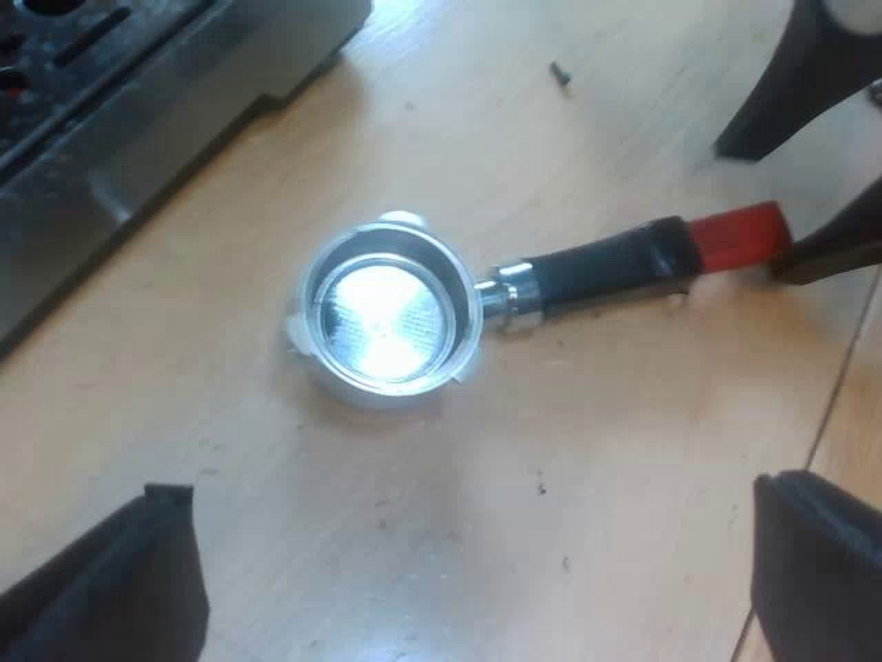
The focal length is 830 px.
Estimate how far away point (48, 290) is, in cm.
26.5
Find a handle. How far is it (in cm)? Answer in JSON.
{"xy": [653, 258], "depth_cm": 31.5}
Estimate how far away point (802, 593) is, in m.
0.105
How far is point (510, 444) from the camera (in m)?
0.300
